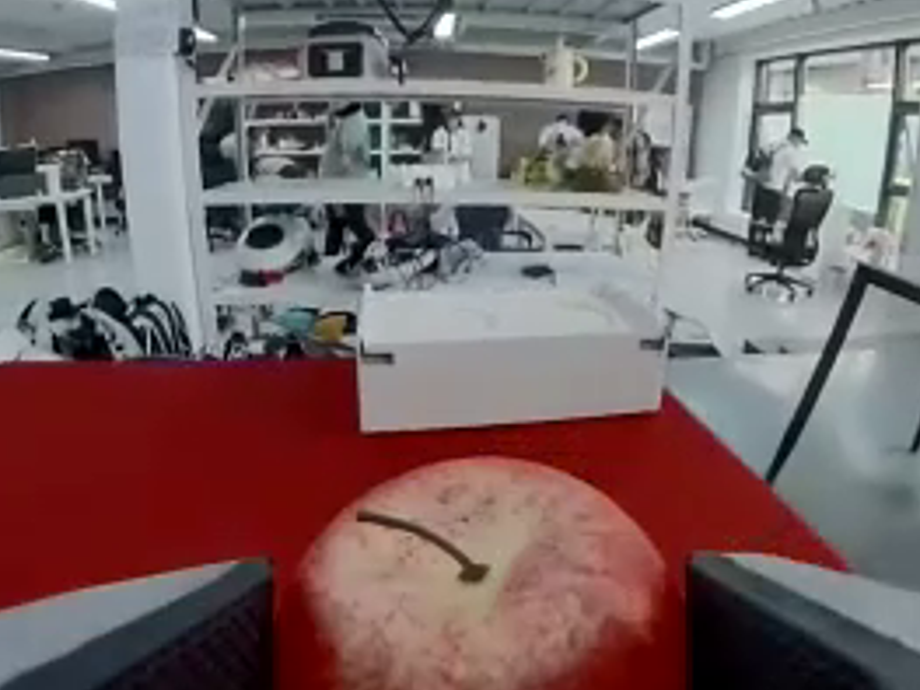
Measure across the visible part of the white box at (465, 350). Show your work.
True span ≈ 23.9 cm
Edge pixels: (359, 358), (662, 338)
Span in the image = √((662 - 359)² + (358 - 338)²) = 304 px
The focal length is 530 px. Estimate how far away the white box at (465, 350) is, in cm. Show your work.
Distance = focal length · true span / span in the image = 530 · 23.9 / 304 = 41.7 cm
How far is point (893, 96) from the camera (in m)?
4.318
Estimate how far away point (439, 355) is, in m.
0.387
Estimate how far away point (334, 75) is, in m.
2.028
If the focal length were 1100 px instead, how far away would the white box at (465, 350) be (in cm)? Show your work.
Distance = focal length · true span / span in the image = 1100 · 23.9 / 304 = 86.5 cm
